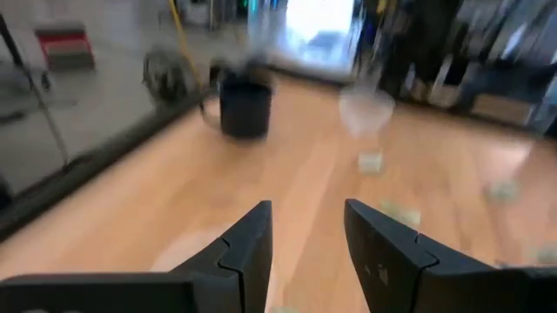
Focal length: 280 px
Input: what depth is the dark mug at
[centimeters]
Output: 51.1 centimeters
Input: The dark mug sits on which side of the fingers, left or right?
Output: Left
